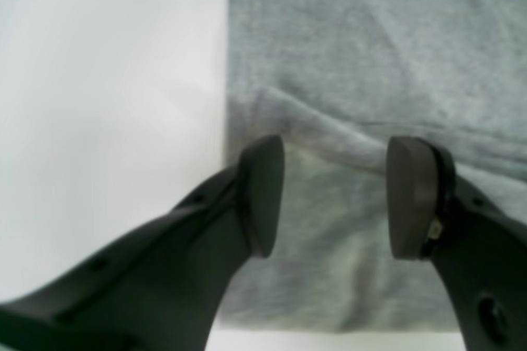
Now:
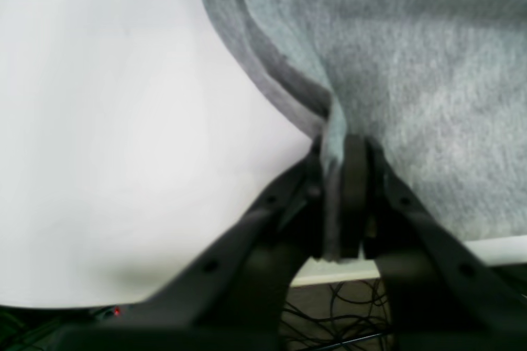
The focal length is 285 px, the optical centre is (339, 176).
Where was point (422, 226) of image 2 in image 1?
on the gripper
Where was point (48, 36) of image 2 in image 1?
out of view
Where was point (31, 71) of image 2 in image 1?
out of view
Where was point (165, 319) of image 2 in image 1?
on the gripper
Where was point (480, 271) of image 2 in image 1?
on the gripper
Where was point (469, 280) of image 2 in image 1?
on the gripper
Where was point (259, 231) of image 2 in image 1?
on the gripper
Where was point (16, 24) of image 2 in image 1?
out of view
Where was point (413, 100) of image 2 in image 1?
out of view
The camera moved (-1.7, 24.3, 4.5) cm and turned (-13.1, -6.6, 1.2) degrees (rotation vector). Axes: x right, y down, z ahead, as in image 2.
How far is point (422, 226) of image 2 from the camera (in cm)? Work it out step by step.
Match in image 1: it moves with the camera, so can't triangulate
Depth ≈ 7.6 cm
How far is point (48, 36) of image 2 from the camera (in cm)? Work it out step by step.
Match in image 1: out of view, so can't triangulate
Depth ≈ 11.6 cm
